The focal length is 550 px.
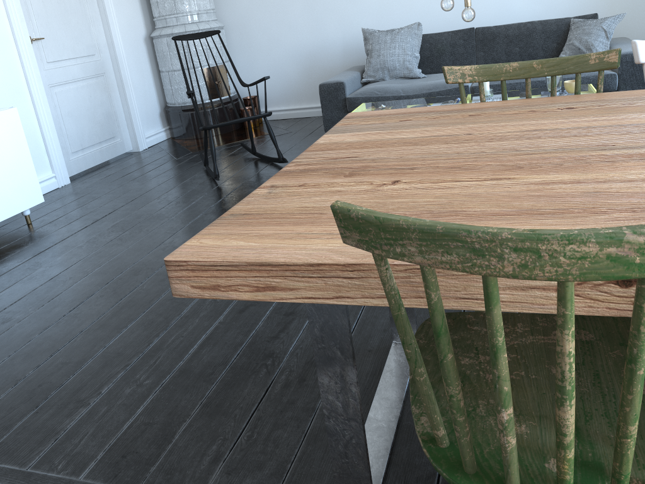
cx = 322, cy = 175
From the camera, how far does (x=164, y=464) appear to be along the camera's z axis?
1.39 meters

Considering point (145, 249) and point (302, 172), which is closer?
point (302, 172)

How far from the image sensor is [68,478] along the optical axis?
4.56ft

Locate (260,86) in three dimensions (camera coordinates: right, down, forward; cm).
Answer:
(-65, -94, 585)

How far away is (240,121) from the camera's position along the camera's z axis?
3854mm

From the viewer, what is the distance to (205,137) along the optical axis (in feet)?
13.5

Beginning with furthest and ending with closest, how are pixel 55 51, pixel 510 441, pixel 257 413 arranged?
pixel 55 51
pixel 257 413
pixel 510 441

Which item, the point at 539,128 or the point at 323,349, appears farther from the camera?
the point at 539,128

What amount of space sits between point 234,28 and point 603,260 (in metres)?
5.61

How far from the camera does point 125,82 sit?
511cm

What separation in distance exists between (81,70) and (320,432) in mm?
4171

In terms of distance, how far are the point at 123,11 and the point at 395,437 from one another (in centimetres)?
482

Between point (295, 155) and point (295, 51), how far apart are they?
1729mm

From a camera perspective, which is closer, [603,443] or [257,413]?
[603,443]

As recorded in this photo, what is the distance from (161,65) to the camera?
5.43m

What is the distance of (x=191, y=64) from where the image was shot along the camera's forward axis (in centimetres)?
530

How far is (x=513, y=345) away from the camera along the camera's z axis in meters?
0.94

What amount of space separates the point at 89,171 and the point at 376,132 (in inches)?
155

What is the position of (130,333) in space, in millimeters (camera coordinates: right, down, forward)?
(-707, 579, 2036)

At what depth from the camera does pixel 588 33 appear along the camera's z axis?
414 centimetres

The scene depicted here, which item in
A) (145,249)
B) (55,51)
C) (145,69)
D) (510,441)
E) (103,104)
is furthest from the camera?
(145,69)

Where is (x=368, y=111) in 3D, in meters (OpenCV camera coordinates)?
(0.14, -0.19, 1.68)

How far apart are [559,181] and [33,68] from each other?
420cm
